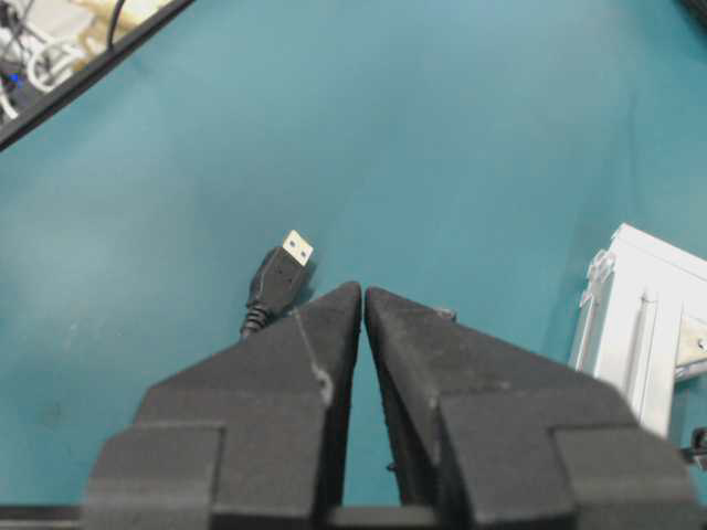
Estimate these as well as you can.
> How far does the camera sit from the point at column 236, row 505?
Approx. 77 mm
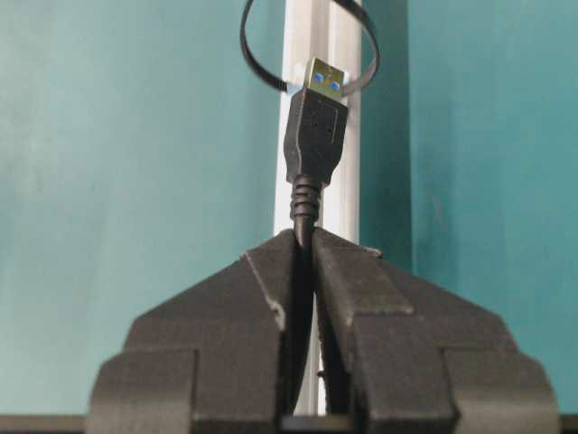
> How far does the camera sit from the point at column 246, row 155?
Approx. 239 mm
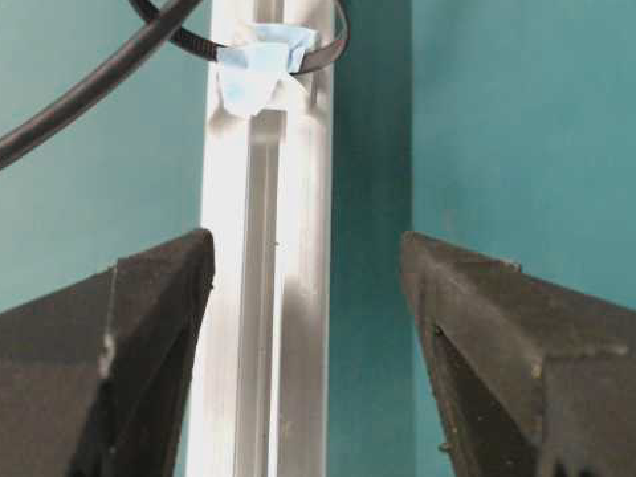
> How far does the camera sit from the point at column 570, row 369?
Approx. 93 mm
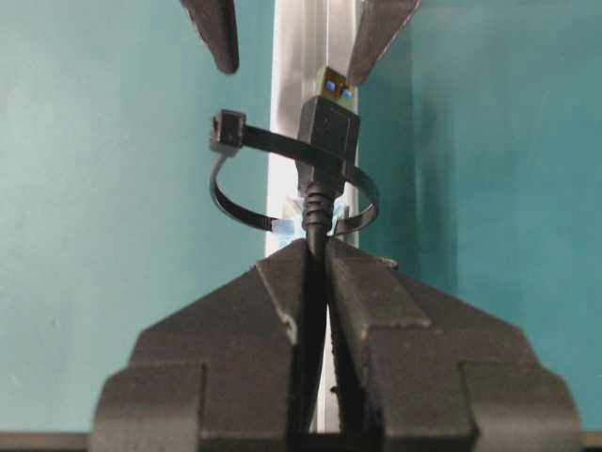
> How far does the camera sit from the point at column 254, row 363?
Approx. 84 mm
